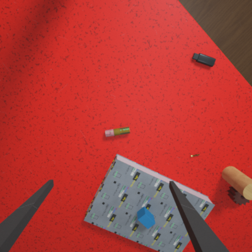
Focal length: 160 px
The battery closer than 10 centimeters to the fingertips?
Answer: No.
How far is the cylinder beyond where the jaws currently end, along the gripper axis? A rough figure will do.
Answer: 17 centimeters.
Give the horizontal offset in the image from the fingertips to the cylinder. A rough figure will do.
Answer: Right by 23 centimeters.
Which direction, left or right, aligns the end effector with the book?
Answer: Right.
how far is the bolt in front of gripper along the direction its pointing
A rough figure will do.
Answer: 22 centimeters.
